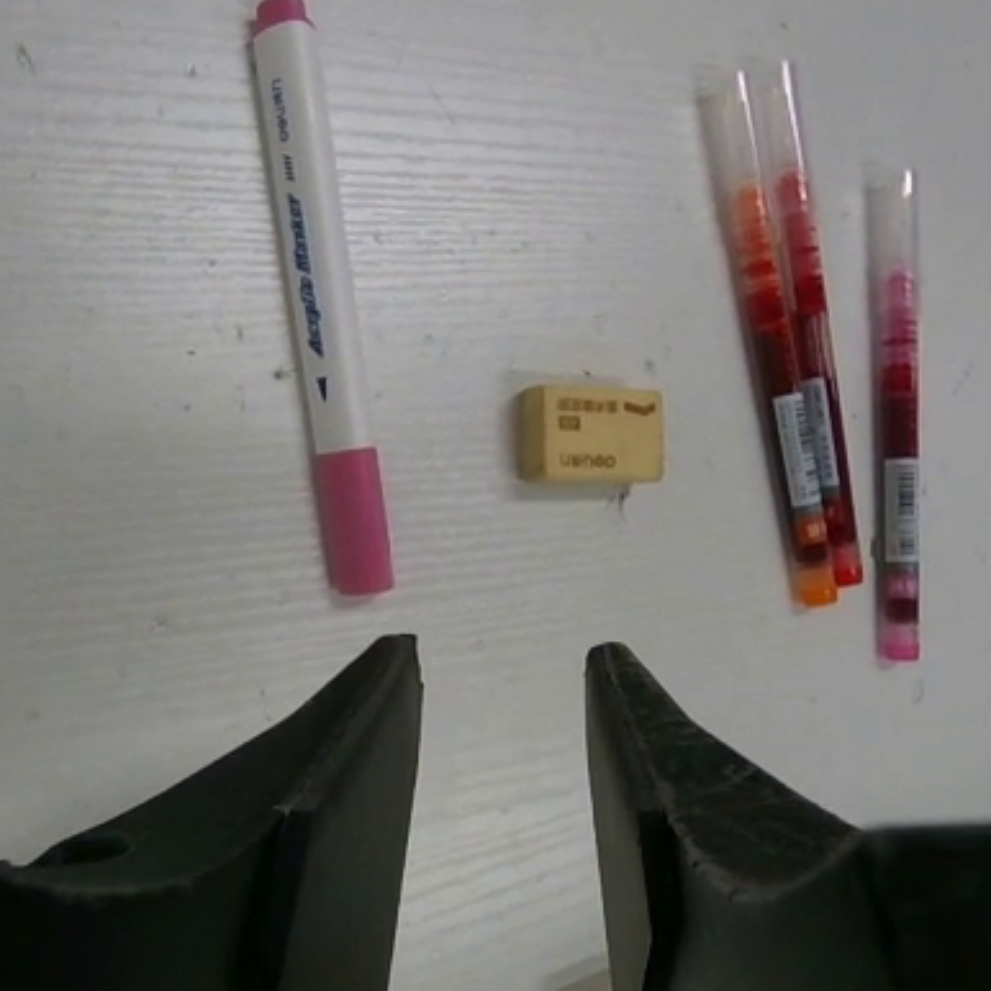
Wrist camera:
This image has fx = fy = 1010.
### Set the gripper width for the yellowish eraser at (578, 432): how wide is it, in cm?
About 2.2cm.

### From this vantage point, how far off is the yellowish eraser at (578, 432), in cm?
About 22.7cm.

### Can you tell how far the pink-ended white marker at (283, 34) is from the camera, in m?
About 0.198m.

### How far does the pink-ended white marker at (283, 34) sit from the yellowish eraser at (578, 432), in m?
About 0.101m.

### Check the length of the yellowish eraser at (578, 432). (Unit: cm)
About 3.4cm.

